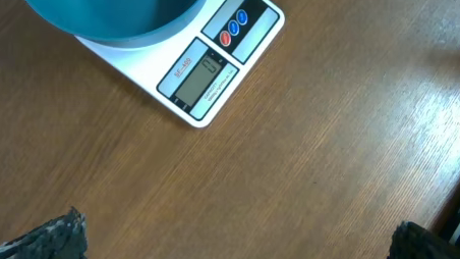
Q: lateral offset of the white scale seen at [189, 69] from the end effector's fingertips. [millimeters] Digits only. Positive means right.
-54
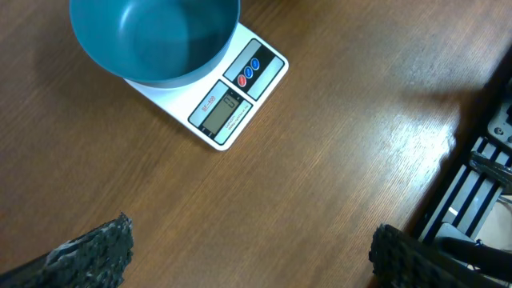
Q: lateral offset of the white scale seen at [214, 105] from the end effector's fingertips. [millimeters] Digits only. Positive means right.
-54
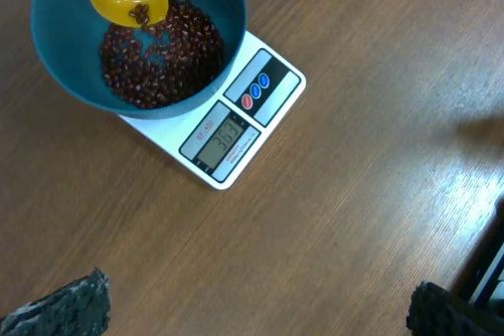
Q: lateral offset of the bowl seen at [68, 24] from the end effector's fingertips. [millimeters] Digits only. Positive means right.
-171
